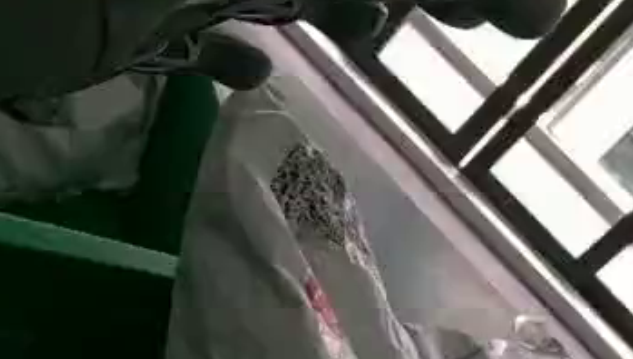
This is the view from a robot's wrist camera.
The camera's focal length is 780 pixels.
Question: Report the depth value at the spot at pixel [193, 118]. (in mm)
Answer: 503

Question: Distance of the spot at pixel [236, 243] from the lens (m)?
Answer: 0.231

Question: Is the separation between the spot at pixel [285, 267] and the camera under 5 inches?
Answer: no

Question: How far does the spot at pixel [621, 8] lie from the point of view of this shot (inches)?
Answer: 99.1

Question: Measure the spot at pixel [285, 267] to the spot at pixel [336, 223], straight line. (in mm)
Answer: 39

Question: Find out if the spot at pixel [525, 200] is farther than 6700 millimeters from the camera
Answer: no

